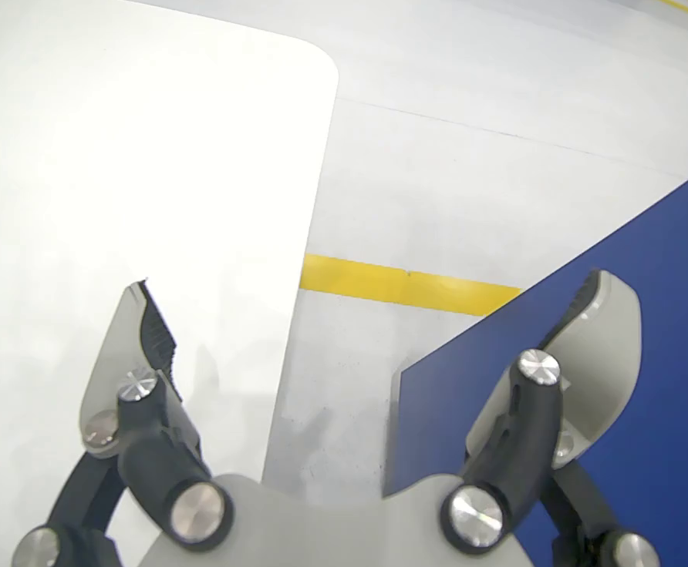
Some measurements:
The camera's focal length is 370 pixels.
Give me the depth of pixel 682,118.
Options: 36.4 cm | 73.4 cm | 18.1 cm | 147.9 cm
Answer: 147.9 cm
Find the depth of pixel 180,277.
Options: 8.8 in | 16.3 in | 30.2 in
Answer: 8.8 in
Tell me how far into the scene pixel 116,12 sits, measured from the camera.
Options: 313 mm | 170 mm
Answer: 313 mm
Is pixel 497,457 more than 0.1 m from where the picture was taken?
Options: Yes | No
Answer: No
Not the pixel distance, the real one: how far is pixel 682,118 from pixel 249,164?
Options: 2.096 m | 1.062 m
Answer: 2.096 m
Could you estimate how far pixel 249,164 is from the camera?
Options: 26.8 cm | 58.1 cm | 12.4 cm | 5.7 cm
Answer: 26.8 cm
